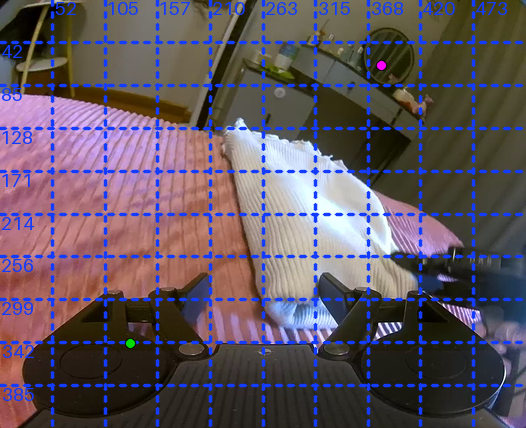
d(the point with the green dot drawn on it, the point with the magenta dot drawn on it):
70.7 inches
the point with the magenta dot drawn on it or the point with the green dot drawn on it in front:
The point with the green dot drawn on it
